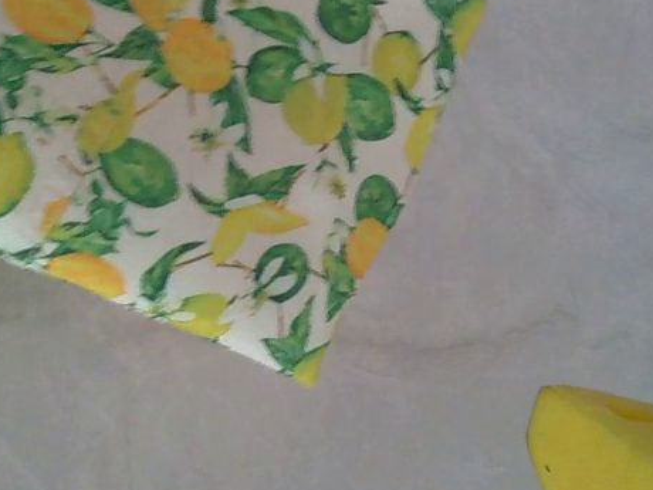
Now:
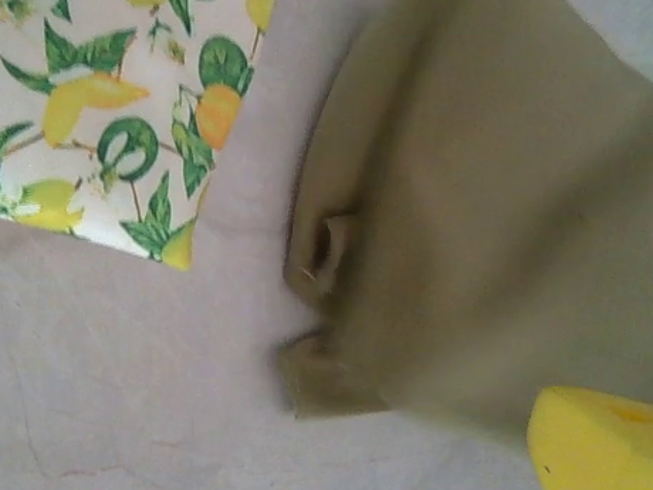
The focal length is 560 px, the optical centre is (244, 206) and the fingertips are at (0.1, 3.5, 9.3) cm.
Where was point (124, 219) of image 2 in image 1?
[266, 336]
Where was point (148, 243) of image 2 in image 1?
[283, 359]
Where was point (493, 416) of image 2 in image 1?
out of view
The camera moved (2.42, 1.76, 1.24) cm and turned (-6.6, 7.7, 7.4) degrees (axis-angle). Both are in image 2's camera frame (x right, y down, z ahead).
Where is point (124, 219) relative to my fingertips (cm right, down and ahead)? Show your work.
Same point in image 1: (266, 336)
Lens distortion: small
With the camera's turn undone = (266, 336) rotated by (6.6, -7.7, -7.4) degrees = (203, 271)
Disparity in x = 203 - 124 = 79 px
Pixels from centre = 203 - 244 = -41 px
Depth = (focal length * move right - pixels from centre * move ahead) / disparity = (560 * 2.42 - (-41) * 1.24) / 79 = (1355.2 - (-50.84)) / 79 = 1406.04 / 79 = 17.8 cm
Right of the camera = (x - centre x) * depth / focal length = (124 - 244) * 17.8 / 560 = -3.8 cm
Down from the camera = (y - centre y) * depth / focal length = (219 - 206) * 17.8 / 560 = 0.4 cm
From the fingertips = (right, down, depth) - fingertips = (-3.8, 0.4, 17.8) - (0.1, 3.5, 9.3) = (-3.9, -3.1, 8.5) cm
If I closed now, would that point be between the fingertips? no
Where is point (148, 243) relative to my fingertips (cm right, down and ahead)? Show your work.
Same point in image 1: (283, 359)
Lens distortion: small
With the camera's turn undone = (283, 359) rotated by (6.6, -7.7, -7.4) degrees = (223, 290)
Disparity in x = 223 - 148 = 75 px
Pixels from centre = 223 - 244 = -21 px
Depth = (focal length * move right - pixels from centre * move ahead) / disparity = (560 * 2.42 - (-21) * 1.24) / 75 = (1355.2 - (-26.04)) / 75 = 1381.24 / 75 = 18.4 cm
Right of the camera = (x - centre x) * depth / focal length = (148 - 244) * 18.4 / 560 = -3.2 cm
Down from the camera = (y - centre y) * depth / focal length = (243 - 206) * 18.4 / 560 = 1.2 cm
From the fingertips = (right, down, depth) - fingertips = (-3.2, 1.2, 18.4) - (0.1, 3.5, 9.3) = (-3.3, -2.3, 9.1) cm
If I closed now, would that point be between the fingertips? no
